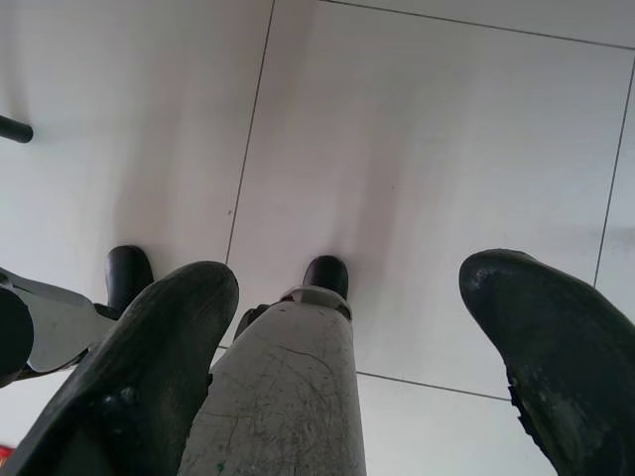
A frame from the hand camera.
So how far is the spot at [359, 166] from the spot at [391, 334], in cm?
27.4 cm.

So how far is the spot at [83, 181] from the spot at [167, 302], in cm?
69.5 cm.

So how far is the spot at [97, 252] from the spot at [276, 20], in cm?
48.2 cm.

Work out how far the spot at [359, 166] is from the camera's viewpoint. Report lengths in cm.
64.8 cm.

